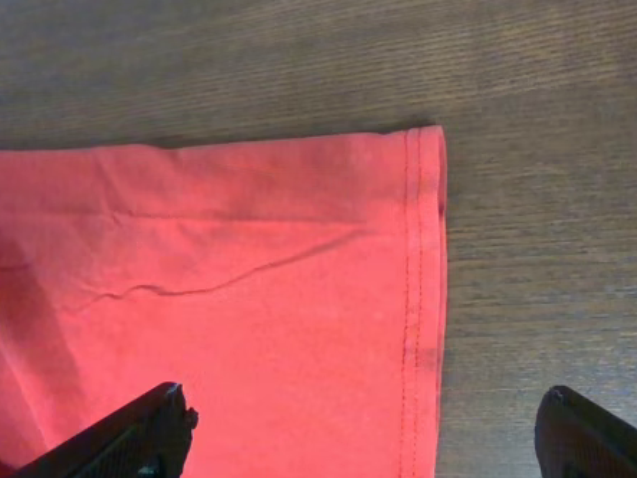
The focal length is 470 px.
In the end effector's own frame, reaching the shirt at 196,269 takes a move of 3.2 inches left, 1.4 inches down and 4.9 inches forward.
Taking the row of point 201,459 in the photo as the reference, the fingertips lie above it.
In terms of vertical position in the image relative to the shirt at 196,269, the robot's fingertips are further down.
